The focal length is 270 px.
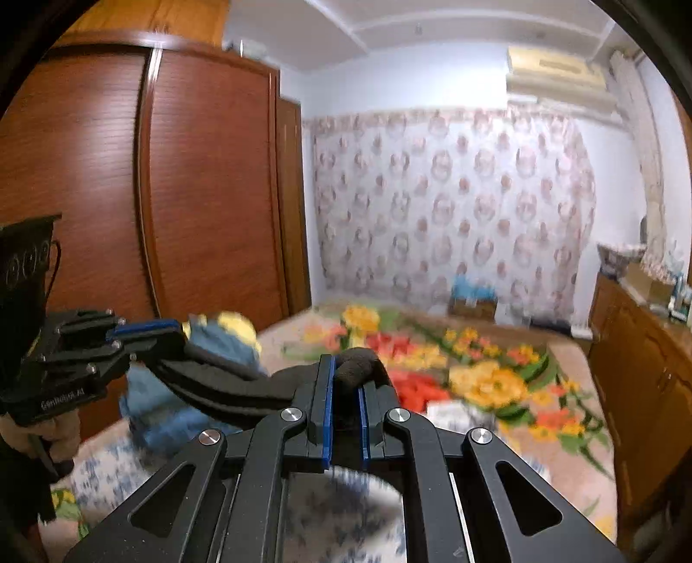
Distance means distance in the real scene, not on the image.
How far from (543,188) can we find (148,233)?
2187 millimetres

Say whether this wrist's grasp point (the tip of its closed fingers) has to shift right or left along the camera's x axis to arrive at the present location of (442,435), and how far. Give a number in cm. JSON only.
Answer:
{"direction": "right", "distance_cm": 2.9}

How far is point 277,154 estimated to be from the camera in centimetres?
118.8

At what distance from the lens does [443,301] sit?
1.947 m

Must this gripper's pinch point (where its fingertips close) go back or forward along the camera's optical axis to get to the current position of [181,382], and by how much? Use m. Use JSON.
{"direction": "forward", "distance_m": 0.024}

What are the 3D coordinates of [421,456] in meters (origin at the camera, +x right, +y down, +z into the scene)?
(0.020, 0.042, 0.060)

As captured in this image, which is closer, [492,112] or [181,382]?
[181,382]

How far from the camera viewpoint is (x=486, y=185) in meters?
1.565

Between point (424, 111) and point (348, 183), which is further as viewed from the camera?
point (348, 183)

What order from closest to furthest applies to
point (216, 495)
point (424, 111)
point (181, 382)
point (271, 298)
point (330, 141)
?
point (216, 495)
point (181, 382)
point (271, 298)
point (424, 111)
point (330, 141)

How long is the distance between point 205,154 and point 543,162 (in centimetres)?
198.5

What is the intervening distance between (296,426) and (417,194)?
1.992 meters

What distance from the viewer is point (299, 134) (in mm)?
1907

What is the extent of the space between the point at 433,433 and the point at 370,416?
0.021m

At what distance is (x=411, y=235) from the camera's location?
6.355 feet

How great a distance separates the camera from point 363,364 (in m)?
0.109

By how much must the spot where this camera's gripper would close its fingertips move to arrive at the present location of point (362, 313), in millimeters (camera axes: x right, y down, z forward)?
(90, 55, 1243)

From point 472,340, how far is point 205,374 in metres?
1.176

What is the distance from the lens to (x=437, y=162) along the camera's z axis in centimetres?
168.1

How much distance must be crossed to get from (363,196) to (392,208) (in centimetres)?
25.7

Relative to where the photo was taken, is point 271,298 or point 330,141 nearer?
point 271,298

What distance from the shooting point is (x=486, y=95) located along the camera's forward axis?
132.0 centimetres

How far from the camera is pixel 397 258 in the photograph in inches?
80.30

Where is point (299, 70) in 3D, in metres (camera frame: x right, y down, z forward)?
(-0.416, -2.069, 1.805)

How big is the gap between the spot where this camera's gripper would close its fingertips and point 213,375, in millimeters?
93

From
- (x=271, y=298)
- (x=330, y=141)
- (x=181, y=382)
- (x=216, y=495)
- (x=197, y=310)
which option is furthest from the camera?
(x=330, y=141)

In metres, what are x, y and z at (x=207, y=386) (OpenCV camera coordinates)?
(-0.087, 0.058, 0.148)
